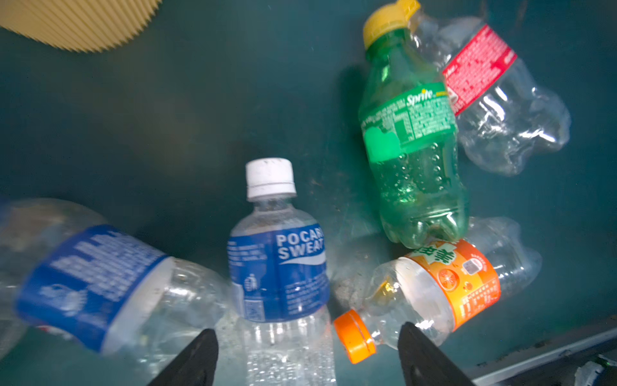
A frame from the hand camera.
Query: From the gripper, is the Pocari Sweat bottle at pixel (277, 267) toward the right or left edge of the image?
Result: left
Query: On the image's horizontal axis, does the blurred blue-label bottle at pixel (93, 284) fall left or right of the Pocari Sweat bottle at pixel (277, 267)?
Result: left
